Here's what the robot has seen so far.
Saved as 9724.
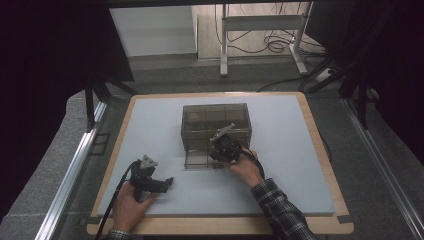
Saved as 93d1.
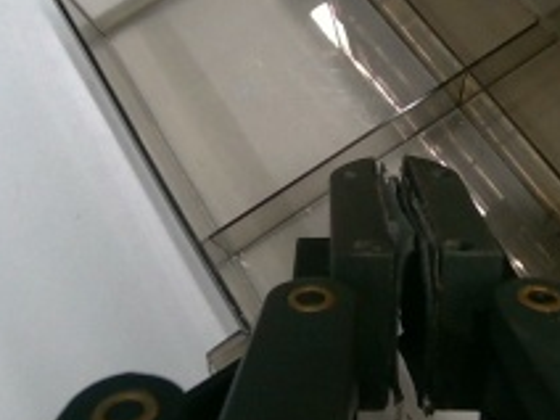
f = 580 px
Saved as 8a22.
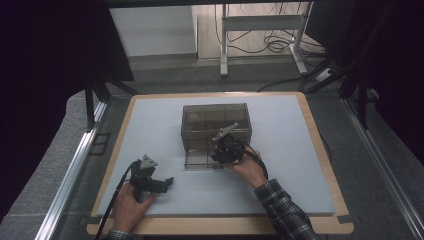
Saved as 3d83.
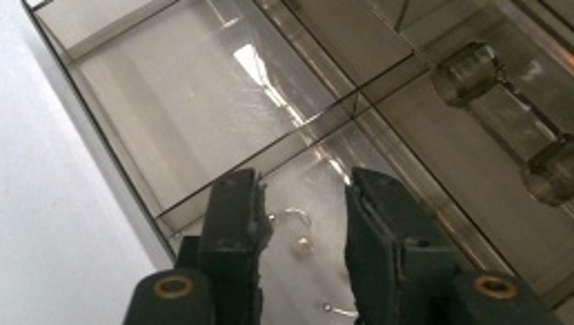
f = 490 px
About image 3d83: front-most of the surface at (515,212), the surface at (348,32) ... the surface at (515,212)
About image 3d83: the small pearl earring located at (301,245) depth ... 14 centimetres
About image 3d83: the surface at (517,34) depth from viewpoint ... 9 centimetres
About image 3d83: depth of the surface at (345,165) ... 15 centimetres
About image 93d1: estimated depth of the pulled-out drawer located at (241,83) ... 15 centimetres
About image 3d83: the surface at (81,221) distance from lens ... 14 centimetres
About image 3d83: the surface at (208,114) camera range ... 16 centimetres
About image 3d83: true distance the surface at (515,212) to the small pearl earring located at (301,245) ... 6 centimetres
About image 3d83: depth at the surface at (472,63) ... 10 centimetres
